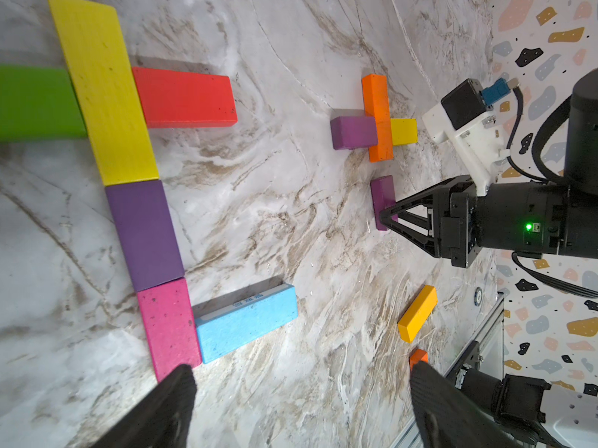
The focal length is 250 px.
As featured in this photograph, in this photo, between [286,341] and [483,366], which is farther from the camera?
[483,366]

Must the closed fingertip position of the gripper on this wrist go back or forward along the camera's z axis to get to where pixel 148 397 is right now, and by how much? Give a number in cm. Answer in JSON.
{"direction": "back", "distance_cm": 1.7}

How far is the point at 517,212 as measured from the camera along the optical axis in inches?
8.05

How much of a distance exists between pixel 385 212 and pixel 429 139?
0.181 m

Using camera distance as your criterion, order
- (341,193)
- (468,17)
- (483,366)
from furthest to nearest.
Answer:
(483,366) > (468,17) > (341,193)

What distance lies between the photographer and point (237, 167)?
20.3cm

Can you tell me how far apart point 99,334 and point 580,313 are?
88.1cm

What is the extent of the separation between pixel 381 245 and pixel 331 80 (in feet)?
0.626

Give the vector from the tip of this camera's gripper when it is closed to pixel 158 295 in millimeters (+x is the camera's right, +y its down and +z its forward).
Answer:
(-89, -11, 64)

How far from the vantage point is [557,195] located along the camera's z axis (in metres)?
0.192

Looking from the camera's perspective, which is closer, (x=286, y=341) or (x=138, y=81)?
(x=138, y=81)

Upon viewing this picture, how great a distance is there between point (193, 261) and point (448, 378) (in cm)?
52.0

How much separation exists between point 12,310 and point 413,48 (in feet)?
1.540

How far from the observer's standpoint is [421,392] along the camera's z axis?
8.3cm

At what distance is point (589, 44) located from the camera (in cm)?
49.0

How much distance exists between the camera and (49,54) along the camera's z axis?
0.455 ft

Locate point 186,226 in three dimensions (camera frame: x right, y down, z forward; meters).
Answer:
(-0.081, 0.002, 0.181)

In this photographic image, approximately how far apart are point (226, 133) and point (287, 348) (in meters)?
0.187

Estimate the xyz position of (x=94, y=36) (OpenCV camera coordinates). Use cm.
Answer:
(-10.9, -9.4, 13.9)

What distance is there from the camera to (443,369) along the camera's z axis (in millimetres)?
453

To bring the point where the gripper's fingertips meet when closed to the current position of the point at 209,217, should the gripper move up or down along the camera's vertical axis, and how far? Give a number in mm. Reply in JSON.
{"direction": "up", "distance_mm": 58}

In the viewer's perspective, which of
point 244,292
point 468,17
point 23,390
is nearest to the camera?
point 23,390

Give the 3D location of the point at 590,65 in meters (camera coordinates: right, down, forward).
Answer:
(0.567, -0.288, 0.492)

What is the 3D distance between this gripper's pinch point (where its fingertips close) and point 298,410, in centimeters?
19.7

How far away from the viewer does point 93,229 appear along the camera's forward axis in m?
0.150

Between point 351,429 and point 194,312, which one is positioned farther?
point 351,429

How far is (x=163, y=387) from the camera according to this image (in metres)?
0.079
